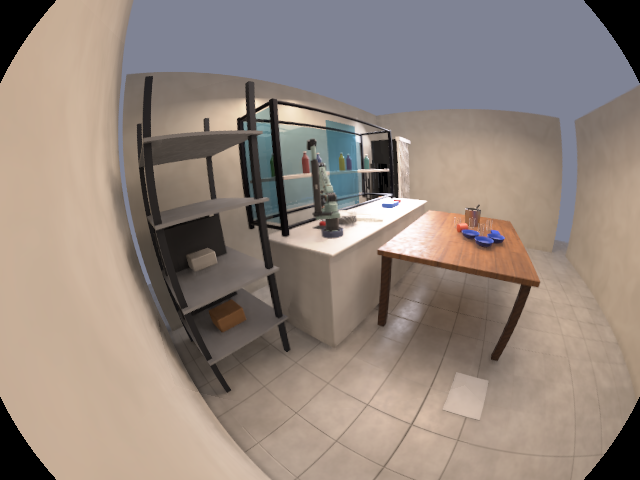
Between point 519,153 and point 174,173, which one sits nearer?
point 174,173

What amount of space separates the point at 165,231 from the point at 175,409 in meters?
1.321

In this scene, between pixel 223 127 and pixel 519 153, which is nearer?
pixel 223 127

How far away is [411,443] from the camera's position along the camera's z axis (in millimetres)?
732

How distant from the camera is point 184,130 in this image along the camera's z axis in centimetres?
157.9

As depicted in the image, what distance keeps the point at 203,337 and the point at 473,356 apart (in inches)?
80.35

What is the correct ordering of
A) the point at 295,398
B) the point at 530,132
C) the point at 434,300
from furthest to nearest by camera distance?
the point at 530,132
the point at 434,300
the point at 295,398

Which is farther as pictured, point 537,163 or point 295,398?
point 537,163

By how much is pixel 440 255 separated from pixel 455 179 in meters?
3.151

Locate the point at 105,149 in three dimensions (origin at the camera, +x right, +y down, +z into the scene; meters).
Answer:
(-0.845, -0.357, 0.486)

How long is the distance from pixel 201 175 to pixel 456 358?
9.095 feet

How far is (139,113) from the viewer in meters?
1.189

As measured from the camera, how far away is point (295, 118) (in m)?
2.574

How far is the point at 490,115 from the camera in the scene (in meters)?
2.632

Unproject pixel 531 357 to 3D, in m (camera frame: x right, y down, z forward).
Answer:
(1.738, 0.965, 0.947)

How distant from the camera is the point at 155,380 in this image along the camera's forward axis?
0.948 feet

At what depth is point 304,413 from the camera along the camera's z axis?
1.034 m

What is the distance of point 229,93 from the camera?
181.3cm

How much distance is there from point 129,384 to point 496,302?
2748mm

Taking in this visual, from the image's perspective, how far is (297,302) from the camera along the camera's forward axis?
172.4 centimetres

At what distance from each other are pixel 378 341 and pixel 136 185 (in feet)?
8.155

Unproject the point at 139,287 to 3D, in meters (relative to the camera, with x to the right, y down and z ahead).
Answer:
(-0.960, 0.253, 0.839)

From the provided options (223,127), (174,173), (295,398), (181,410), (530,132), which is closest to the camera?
(181,410)
